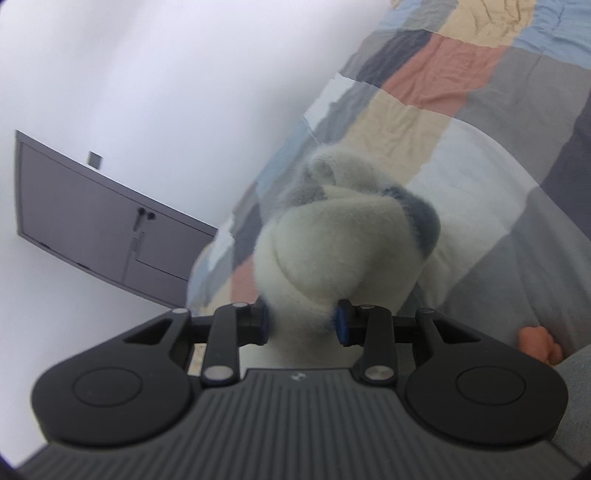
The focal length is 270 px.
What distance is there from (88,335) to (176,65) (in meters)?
1.81

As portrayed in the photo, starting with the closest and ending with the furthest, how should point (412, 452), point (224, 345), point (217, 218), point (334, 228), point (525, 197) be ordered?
point (412, 452), point (224, 345), point (334, 228), point (525, 197), point (217, 218)

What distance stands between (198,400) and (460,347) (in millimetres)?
67

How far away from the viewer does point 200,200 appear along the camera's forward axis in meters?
1.43

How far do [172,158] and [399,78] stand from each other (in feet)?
3.85

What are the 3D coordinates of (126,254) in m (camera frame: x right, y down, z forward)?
(-1.205, 0.158, 1.605)

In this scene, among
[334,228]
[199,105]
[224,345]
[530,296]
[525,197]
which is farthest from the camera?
[199,105]

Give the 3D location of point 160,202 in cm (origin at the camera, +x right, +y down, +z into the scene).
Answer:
(-79.6, -16.2, 139.9)

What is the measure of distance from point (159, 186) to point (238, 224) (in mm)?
765

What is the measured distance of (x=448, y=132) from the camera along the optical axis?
11.67 inches

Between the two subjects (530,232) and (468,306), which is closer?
(530,232)

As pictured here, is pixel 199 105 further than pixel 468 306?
Yes

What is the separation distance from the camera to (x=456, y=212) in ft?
0.83

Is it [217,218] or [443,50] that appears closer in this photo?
[443,50]

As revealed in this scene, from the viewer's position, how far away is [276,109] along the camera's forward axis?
46.15 inches

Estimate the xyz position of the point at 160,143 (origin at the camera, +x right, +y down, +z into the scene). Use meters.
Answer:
(-0.704, -0.438, 1.184)

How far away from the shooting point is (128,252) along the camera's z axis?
1592mm

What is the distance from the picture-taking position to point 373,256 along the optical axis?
0.12 metres

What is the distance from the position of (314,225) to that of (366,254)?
0.03 meters

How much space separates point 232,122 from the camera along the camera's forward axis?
1186 millimetres

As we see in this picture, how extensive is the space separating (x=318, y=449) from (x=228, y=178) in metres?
1.42

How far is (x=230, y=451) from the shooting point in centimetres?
3.5

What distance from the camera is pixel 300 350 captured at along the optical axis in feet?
0.39
